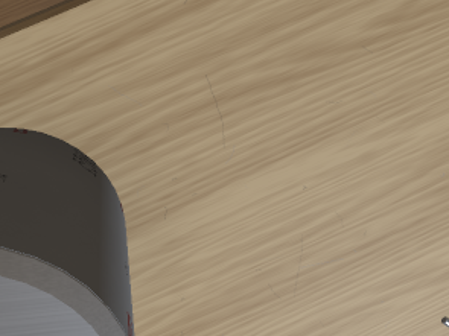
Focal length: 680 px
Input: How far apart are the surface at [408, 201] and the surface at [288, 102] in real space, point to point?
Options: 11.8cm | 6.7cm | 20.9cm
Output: 6.7cm
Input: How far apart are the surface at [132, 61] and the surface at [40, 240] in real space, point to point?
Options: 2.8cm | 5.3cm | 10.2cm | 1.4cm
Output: 10.2cm
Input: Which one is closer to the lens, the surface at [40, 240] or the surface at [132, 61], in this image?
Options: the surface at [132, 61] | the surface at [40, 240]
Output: the surface at [40, 240]
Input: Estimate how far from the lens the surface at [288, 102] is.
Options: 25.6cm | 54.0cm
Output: 25.6cm
